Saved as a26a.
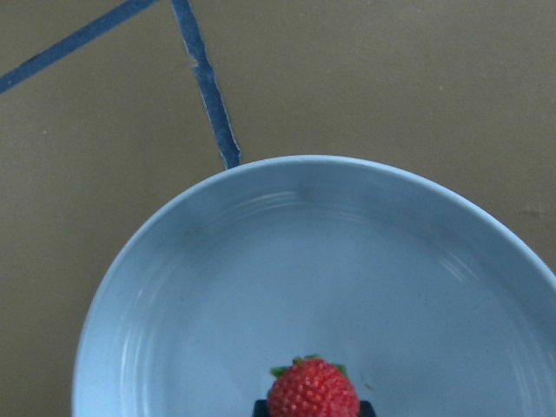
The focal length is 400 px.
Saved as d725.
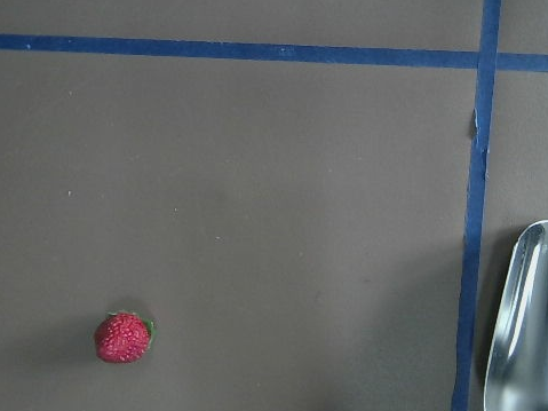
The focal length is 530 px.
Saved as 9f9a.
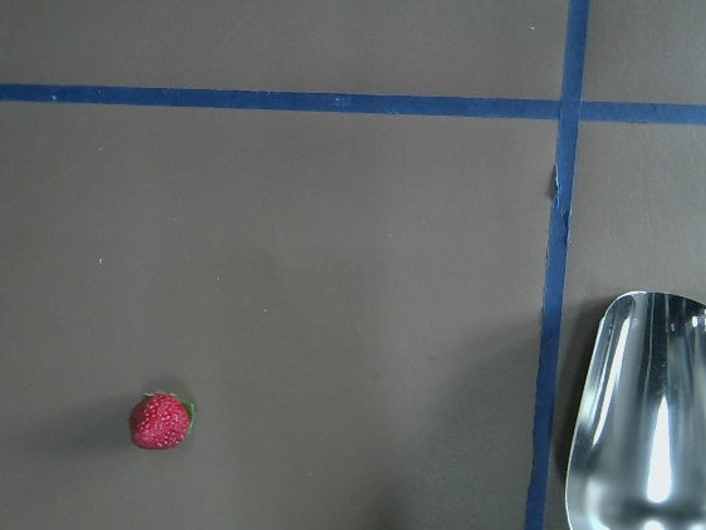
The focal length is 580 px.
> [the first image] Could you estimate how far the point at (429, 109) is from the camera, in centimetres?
16.3
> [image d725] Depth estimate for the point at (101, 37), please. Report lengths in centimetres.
33.9
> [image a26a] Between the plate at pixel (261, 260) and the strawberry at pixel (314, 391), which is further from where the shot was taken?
plate
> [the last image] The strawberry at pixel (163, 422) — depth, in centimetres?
31.7
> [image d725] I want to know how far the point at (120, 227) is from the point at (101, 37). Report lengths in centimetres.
12.1
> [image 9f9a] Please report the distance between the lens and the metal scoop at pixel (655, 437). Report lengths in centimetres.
29.5
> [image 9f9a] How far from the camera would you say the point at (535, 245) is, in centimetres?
31.2
